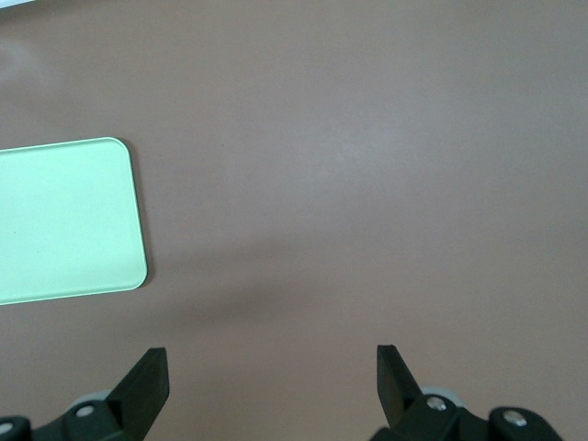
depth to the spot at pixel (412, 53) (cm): 59
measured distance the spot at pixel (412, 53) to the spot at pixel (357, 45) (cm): 9
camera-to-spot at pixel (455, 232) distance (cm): 61
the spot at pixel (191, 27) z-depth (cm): 59
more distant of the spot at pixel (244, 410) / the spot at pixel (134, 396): spot at pixel (244, 410)
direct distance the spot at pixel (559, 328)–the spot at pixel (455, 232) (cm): 26
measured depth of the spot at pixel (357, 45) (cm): 59
